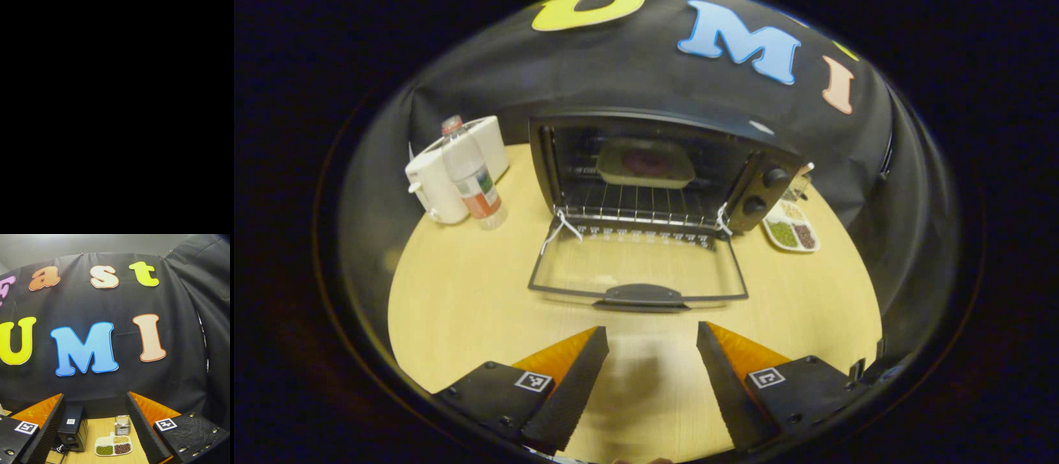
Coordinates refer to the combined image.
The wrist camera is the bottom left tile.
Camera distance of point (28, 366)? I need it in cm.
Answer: 56.5
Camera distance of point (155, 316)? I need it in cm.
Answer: 68.7
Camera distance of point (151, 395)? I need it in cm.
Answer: 69.0
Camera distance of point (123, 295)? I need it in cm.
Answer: 66.2
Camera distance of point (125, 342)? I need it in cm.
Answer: 66.0
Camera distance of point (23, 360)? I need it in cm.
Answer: 55.4
